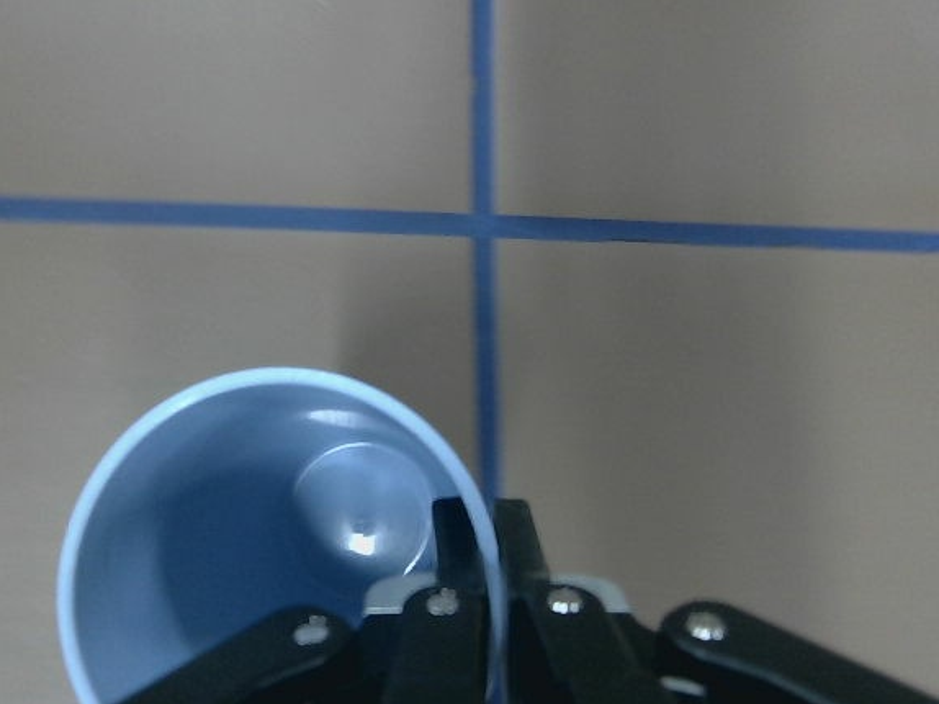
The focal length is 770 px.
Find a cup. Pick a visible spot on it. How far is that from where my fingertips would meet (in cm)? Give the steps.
Where the fingertips would meet: at (484, 548), depth ≈ 15.9 cm
Cup: at (272, 488), depth ≈ 21.8 cm
Ahead = object depth - fingertip depth = 21.8 - 15.9 = 5.9 cm
Right of the fingertips ≈ -5.6 cm
Down from the fingertips ≈ -0.3 cm
Distance = sqrt(ahead^2 + right^2 + down^2) = sqrt(5.9^2 + (-5.6)^2 + (-0.3)^2) = 8.1 cm
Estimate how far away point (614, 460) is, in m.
0.328
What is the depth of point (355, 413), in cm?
20.3
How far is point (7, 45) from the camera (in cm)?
27.2
